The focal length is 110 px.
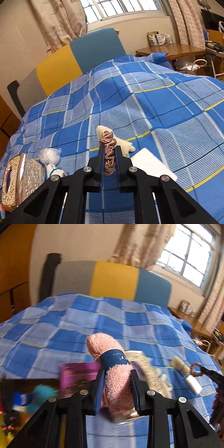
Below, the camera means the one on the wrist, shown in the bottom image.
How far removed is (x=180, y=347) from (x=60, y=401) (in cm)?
62.0

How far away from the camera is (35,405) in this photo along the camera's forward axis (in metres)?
0.146

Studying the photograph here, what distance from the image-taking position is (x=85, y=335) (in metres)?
0.469

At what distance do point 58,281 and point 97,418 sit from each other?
40.03 inches

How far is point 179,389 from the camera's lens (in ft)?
1.023

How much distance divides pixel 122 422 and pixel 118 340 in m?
0.351

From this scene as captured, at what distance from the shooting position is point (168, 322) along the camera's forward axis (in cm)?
64.6

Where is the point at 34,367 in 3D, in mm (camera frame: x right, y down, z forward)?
(-269, 102, 281)

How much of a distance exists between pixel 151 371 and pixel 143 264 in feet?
3.420

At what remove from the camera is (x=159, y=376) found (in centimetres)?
29.8

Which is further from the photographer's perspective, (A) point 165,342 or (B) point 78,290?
(B) point 78,290

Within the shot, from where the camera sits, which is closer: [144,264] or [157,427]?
[157,427]

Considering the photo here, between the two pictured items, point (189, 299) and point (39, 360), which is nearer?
point (39, 360)

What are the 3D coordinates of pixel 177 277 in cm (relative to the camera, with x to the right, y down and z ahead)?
(86.6, -81.7, 105.9)

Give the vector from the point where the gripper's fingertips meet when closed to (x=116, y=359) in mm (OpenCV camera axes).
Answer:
(0, -16, 1)

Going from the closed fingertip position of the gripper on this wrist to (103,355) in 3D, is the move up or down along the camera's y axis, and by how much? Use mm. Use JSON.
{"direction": "up", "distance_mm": 20}

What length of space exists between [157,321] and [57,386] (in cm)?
63.3

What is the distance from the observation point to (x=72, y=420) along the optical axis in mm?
42

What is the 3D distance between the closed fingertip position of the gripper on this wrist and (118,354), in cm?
2.3

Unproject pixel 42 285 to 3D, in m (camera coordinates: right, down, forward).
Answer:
(-0.729, -0.541, 0.831)

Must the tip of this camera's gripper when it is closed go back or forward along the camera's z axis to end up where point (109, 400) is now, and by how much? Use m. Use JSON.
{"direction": "back", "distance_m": 0.032}

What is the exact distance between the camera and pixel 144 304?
0.853 meters

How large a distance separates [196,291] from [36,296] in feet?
7.451

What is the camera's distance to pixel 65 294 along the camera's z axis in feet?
2.174

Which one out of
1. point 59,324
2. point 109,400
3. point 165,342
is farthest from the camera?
point 165,342

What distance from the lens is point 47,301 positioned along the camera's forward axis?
0.653 metres

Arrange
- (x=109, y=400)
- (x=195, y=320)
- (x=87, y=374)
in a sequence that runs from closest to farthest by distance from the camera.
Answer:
(x=109, y=400)
(x=87, y=374)
(x=195, y=320)
